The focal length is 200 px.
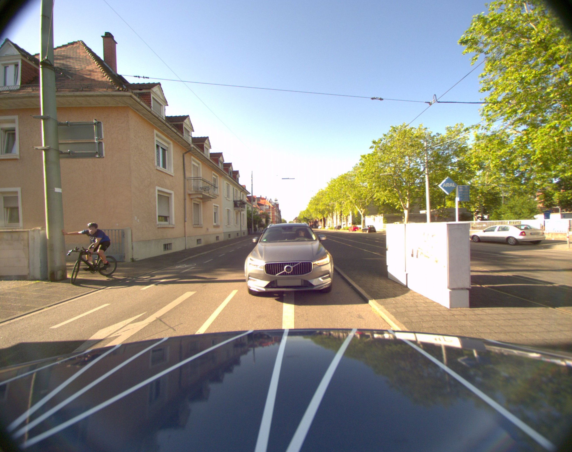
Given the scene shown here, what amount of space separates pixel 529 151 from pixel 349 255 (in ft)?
45.0

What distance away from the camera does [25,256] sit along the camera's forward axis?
5774 mm

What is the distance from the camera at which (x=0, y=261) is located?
19.1 ft

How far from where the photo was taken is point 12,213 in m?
9.71

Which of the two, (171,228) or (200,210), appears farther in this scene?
(200,210)

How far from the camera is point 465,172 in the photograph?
23713mm

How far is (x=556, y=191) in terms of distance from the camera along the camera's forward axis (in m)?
35.8

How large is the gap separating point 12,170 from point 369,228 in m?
41.9

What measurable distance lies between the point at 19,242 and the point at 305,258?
8237 mm

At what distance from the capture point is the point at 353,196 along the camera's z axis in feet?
137

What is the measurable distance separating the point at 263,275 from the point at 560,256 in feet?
45.6

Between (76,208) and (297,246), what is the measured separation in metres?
10.8

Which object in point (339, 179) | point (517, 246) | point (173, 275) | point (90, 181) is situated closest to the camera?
point (173, 275)

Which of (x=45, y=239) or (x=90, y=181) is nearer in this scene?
(x=45, y=239)

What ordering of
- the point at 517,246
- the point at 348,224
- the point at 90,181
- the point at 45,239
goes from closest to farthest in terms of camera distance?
the point at 45,239
the point at 90,181
the point at 517,246
the point at 348,224

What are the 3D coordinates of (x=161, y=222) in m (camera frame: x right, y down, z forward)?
(-7.55, -0.33, 12.06)

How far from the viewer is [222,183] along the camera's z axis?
2206cm

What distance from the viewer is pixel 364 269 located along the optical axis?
6941mm

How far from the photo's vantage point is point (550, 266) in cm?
664

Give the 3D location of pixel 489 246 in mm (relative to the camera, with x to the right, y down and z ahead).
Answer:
(13596, 1255, 13500)

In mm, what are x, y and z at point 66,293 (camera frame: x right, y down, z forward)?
(-5994, 1758, 5451)

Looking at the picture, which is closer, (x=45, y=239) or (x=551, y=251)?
(x=45, y=239)

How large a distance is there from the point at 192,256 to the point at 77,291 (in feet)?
19.3
